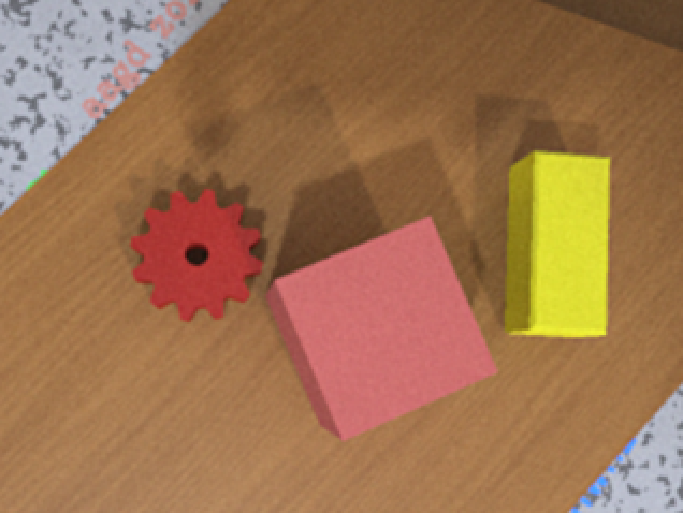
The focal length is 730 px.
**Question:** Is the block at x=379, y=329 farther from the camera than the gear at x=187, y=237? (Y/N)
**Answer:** N

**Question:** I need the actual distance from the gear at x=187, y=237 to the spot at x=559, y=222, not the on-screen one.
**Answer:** I'd say 0.131 metres.

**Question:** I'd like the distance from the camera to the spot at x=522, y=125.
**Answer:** Estimated at 0.294 metres.

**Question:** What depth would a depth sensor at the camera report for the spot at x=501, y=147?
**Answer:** The camera is 0.291 metres from the spot at x=501, y=147.

